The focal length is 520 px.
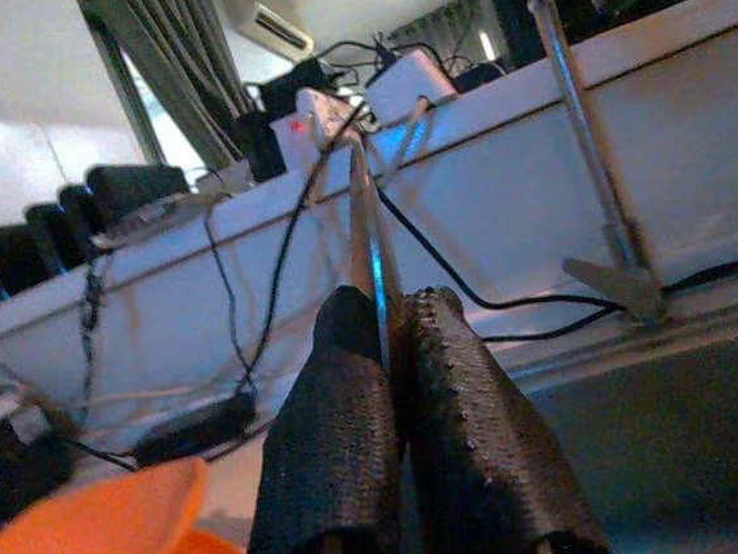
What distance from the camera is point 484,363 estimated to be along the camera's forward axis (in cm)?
7.2

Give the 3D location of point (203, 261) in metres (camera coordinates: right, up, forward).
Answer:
(-0.187, 0.017, 0.573)

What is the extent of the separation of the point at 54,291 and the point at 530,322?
1.803ft

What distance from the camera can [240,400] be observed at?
1.868 feet

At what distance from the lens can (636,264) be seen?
0.425m

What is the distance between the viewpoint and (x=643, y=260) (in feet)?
1.395

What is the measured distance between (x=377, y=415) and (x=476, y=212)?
442mm

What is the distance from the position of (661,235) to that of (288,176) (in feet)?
1.154

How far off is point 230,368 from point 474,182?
338mm

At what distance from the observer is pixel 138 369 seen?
625 millimetres

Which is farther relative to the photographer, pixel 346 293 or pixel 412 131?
pixel 412 131

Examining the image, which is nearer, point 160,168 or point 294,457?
point 294,457

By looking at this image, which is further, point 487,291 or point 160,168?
point 160,168

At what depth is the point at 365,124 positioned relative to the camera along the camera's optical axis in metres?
0.508

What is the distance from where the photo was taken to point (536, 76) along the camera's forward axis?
433 millimetres

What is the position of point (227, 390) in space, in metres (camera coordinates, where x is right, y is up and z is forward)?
(-0.164, -0.131, 0.594)

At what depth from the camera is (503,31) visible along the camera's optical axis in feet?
1.793

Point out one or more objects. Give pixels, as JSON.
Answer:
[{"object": "thin utensil", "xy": [363, 216]}]
